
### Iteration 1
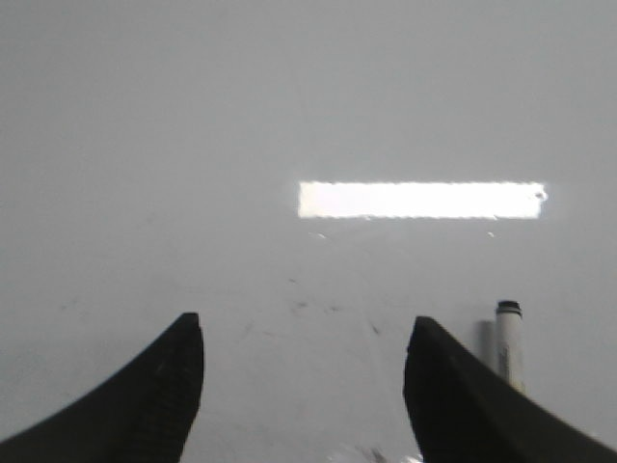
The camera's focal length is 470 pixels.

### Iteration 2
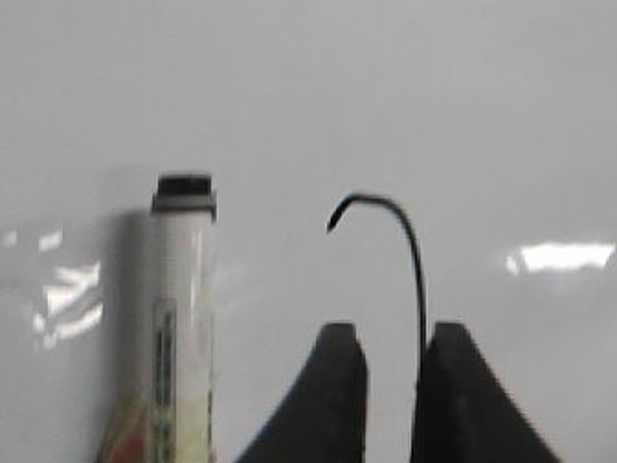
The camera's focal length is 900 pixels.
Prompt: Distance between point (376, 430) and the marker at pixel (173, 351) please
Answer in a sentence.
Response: Point (376, 430) and the marker at pixel (173, 351) are 7.2 cm apart.

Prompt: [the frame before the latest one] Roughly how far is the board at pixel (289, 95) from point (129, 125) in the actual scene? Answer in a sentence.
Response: The vector from the board at pixel (289, 95) to point (129, 125) has a length of 12.2 cm.

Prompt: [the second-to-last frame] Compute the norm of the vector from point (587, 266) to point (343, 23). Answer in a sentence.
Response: Between point (587, 266) and point (343, 23), the distance is 26.8 cm.

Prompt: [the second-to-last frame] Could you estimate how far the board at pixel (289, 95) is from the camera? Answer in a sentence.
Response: From where the picture was taken, the board at pixel (289, 95) is about 37.3 cm away.

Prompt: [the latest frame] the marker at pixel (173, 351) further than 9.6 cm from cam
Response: Yes.

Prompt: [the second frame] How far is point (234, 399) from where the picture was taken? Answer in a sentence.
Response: In camera coordinates, point (234, 399) has a depth of 24.8 cm.

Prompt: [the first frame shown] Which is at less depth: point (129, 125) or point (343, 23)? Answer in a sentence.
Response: Point (129, 125) and point (343, 23) differ in depth, and the closer of them is point (129, 125).

